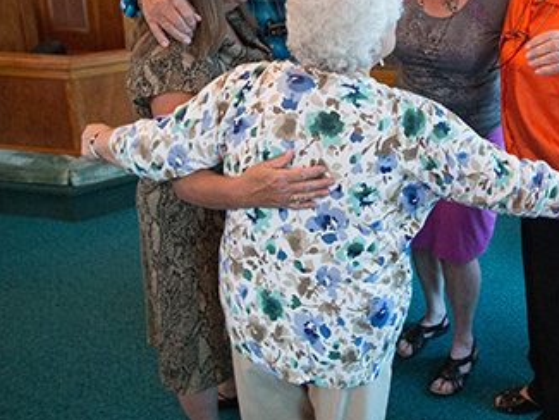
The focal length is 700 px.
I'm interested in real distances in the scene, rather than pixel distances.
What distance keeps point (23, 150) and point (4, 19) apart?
1.13m

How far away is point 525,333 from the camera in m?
2.71

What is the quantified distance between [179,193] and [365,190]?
0.41 meters

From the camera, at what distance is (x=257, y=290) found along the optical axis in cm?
136

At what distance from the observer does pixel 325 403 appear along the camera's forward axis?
1.43 meters

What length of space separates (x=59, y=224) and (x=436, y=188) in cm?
286

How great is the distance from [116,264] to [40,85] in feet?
4.00

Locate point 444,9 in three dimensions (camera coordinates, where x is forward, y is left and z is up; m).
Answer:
(1.96, -0.47, 0.57)

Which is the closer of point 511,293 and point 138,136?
point 138,136

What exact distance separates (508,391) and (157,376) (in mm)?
1207

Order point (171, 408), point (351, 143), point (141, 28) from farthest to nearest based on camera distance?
point (171, 408) > point (141, 28) > point (351, 143)

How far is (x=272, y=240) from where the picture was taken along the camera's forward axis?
129 centimetres

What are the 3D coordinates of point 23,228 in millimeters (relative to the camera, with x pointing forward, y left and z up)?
(3691, 1330, -89)

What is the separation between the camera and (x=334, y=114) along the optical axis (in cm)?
119

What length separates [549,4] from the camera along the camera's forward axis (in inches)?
62.8

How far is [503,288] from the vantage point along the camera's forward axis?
3.05 metres

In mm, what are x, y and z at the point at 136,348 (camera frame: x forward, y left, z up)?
(2716, 540, -520)

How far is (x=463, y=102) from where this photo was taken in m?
2.06

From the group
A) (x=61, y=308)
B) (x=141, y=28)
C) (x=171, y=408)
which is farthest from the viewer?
(x=61, y=308)

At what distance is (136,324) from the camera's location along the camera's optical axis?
286 centimetres

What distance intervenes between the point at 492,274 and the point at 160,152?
7.24 feet

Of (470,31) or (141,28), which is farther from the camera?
(470,31)

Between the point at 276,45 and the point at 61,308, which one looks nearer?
the point at 276,45
